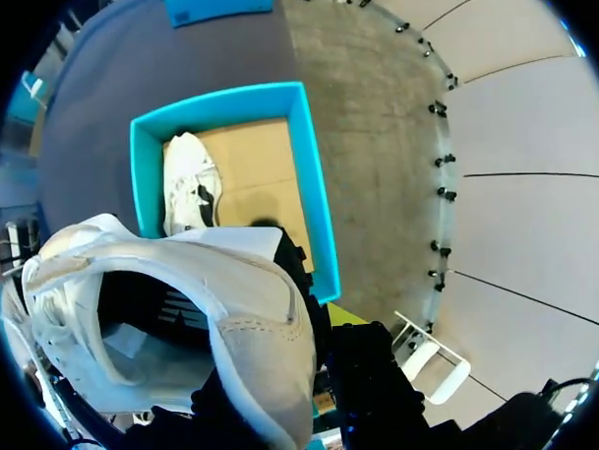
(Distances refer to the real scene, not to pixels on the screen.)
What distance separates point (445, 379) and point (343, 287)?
127.9 cm

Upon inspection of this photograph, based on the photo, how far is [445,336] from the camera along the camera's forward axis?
1.37 metres

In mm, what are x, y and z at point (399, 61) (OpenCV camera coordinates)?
(894, -1509, 1290)

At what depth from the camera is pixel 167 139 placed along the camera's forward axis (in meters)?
0.35

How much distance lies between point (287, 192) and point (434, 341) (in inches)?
64.35

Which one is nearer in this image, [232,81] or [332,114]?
[232,81]

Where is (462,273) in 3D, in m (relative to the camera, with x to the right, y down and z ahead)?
(1.368, 0.404, 1.312)

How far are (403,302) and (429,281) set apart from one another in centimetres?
33.6

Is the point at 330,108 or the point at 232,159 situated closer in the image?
the point at 232,159

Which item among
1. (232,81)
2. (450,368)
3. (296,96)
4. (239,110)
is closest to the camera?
(296,96)

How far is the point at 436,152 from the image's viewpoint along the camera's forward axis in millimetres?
1449

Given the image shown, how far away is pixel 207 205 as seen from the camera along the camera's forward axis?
1.127ft

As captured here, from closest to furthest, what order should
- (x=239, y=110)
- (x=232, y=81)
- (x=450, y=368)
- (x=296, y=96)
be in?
(x=296, y=96) < (x=239, y=110) < (x=232, y=81) < (x=450, y=368)

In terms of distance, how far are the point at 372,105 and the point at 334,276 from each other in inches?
56.18

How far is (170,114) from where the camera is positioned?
26.2 centimetres

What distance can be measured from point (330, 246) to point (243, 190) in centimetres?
21.8

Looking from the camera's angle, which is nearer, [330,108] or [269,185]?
[269,185]

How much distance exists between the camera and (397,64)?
1289 millimetres

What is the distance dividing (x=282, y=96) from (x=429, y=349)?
1.79 metres

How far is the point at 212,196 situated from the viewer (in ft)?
1.20

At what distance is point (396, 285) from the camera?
1.49m

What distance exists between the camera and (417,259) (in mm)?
1517

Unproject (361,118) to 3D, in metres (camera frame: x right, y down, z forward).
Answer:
(0.425, -0.745, 1.268)
